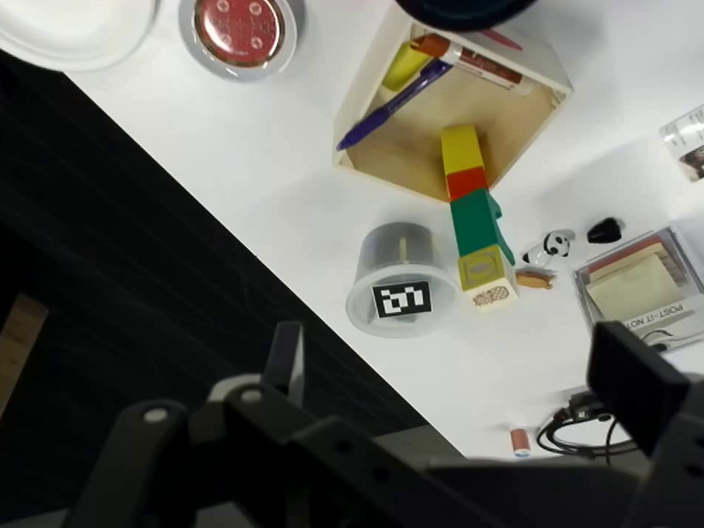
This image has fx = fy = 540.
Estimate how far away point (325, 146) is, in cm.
48.3
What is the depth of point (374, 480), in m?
0.083
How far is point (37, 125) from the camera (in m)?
1.354
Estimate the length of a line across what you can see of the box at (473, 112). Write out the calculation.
Actual size: about 14.3 cm
Edges: (356, 74), (537, 134)
Size in pixels = sqrt((537 - 356)^2 + (134 - 74)^2) = 191 px
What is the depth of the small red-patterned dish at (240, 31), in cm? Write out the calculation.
Actual size: about 8.3 cm
Edges: (184, 41), (295, 41)
Size in pixels = 295 - 184 = 111 px
Distance = focal length * actual size / size in pixels = 540 * 8.3 / 111 = 40.4 cm
